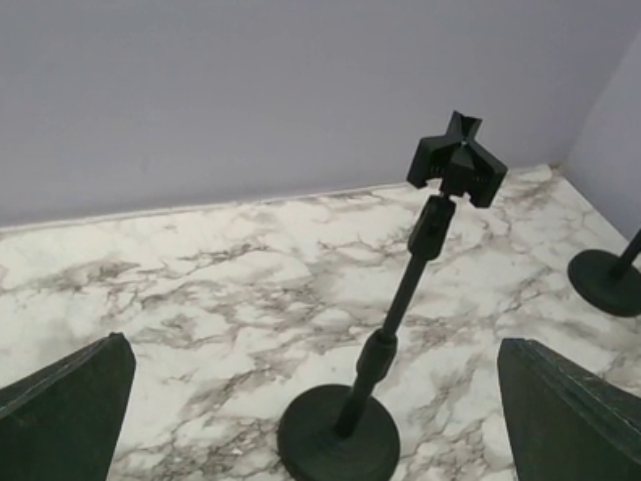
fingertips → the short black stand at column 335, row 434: 42 centimetres.
